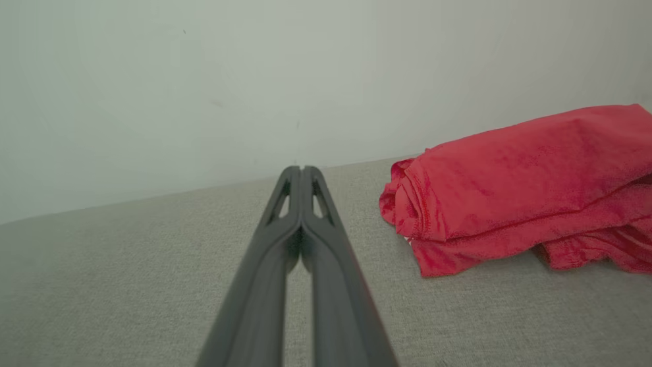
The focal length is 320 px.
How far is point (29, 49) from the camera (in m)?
0.704
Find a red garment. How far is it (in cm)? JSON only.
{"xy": [579, 183], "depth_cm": 22.9}
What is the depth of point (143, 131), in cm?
75.2
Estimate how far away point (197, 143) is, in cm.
74.9
